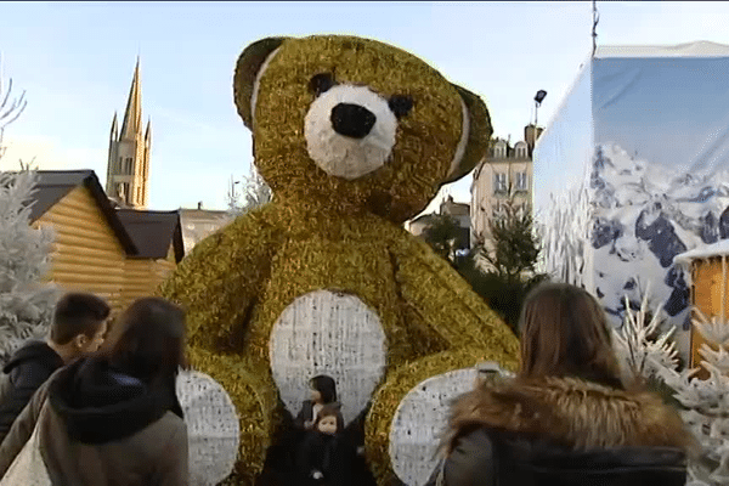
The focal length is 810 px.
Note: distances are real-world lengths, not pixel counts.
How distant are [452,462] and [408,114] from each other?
2399 mm

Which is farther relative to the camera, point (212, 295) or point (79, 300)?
point (212, 295)

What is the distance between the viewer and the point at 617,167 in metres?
10.6

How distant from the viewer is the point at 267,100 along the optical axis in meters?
3.88

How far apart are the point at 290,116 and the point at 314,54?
317mm

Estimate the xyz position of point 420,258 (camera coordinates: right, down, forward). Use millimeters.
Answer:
(270, 73, 3881)

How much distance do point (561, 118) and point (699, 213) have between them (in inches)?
128

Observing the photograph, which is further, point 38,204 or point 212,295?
point 38,204

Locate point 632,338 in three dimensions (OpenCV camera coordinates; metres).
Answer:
(1.73, 0.62, 5.24)

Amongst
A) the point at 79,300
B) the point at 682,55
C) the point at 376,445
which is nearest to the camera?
the point at 79,300

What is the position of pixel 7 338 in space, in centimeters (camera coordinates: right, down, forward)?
(-251, 67, 571)

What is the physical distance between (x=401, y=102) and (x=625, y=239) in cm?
758

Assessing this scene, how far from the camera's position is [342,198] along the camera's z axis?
12.3ft

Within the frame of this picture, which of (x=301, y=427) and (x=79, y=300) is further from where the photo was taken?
(x=301, y=427)

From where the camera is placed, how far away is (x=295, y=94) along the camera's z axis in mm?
3760

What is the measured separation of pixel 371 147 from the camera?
3.59m

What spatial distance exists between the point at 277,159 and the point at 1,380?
1667 millimetres

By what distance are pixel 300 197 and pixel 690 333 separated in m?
7.48

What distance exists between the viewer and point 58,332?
2.45m

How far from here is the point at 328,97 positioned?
3.62m

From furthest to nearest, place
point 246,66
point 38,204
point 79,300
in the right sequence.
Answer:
point 38,204, point 246,66, point 79,300

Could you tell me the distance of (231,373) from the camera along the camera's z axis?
3420 mm

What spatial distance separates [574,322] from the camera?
167 centimetres
